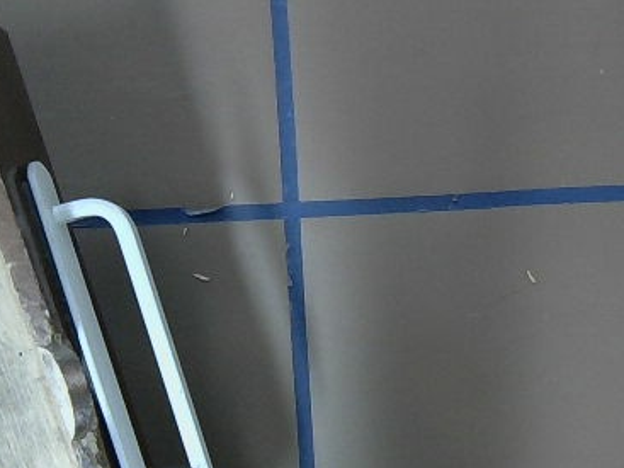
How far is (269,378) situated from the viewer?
1.639 feet

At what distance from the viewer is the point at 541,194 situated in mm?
479

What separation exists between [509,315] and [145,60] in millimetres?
267

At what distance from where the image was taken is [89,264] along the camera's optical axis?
0.497m

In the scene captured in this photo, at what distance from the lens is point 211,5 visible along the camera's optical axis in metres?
0.479

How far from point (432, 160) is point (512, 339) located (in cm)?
12.2

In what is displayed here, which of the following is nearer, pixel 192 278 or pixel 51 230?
pixel 51 230

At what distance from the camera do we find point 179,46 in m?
0.482

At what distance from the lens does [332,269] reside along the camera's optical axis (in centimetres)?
49.1

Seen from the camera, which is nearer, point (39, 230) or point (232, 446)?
point (39, 230)

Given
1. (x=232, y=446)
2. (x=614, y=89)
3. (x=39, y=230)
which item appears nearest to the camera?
(x=39, y=230)

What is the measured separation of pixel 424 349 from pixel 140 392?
0.590 ft

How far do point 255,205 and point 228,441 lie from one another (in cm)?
15.1

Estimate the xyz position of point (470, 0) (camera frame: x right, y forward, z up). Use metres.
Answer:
(0.093, 0.470, 0.136)

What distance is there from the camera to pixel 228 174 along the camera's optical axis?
48.8 centimetres

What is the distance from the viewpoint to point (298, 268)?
1.613 ft

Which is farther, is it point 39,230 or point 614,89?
point 614,89

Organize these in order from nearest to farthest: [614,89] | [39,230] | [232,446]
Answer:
1. [39,230]
2. [614,89]
3. [232,446]

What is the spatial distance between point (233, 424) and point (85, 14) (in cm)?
26.0

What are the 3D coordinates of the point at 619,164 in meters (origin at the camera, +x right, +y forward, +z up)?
(0.187, 0.474, 0.043)

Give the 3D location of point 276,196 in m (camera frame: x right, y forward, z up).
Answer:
(-0.021, 0.488, 0.022)

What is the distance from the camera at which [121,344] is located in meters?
0.502

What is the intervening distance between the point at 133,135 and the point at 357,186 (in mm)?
136
